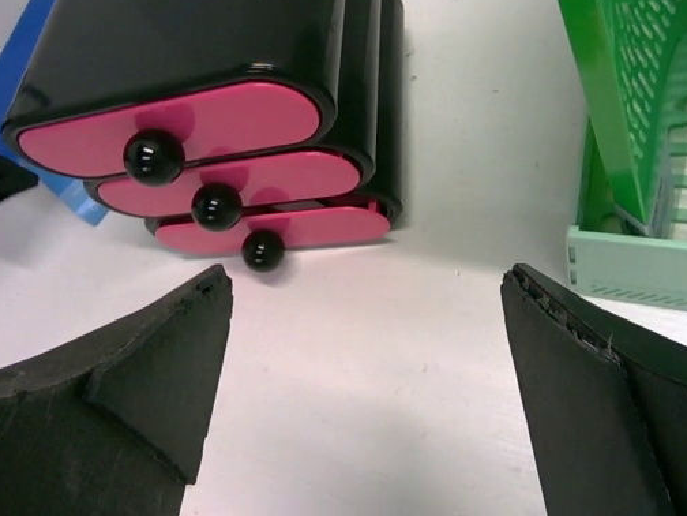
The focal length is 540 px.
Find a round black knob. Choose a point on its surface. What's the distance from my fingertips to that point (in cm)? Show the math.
Where the fingertips would meet: pixel (364, 276), depth ≈ 14.9 cm
Round black knob: pixel (150, 154), depth ≈ 27.1 cm
Ahead = object depth - fingertip depth = 27.1 - 14.9 = 12.2 cm
Right of the fingertips ≈ -11.0 cm
Down from the fingertips ≈ -4.2 cm
Straight-line distance = sqrt(ahead^2 + right^2 + down^2) = sqrt(12.2^2 + (-11.0)^2 + (-4.2)^2) = 17.0 cm
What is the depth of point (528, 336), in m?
0.124
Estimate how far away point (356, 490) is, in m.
0.311
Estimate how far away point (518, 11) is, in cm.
43.5
